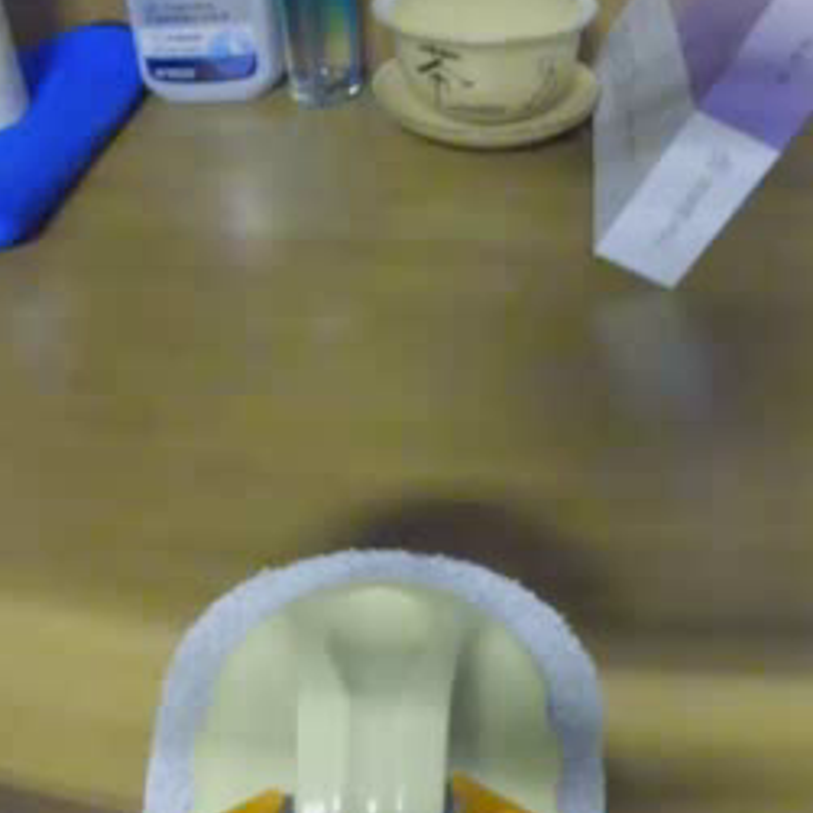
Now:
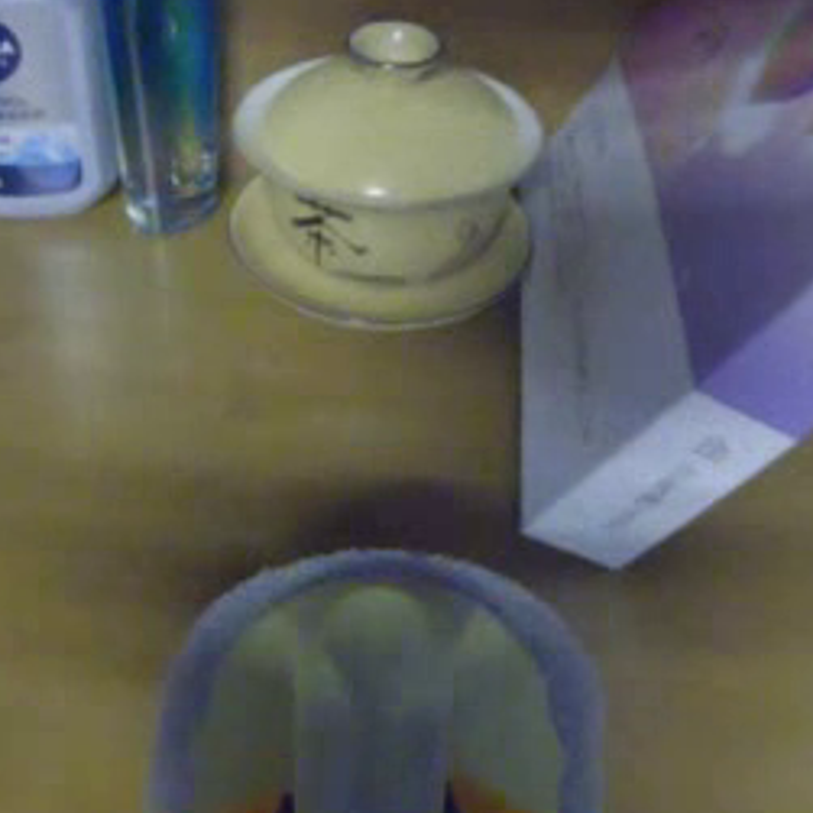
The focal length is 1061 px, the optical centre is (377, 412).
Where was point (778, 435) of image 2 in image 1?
[765, 147]
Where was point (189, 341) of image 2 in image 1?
[340, 181]
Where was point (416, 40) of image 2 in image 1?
out of view
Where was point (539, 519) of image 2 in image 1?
[606, 242]
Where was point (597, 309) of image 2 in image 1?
[638, 104]
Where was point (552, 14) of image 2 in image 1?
out of view
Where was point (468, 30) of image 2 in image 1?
out of view
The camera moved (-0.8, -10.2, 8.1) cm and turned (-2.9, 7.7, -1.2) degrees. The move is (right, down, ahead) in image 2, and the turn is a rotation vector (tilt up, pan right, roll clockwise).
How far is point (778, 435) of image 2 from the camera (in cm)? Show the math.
Same point in image 1: (765, 147)
Lens distortion: too large to triangulate
Depth by eye ≈ 20.2 cm
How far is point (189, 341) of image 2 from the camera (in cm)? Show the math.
Same point in image 1: (340, 181)
Lens distortion: too large to triangulate
Depth by eye ≈ 29.4 cm
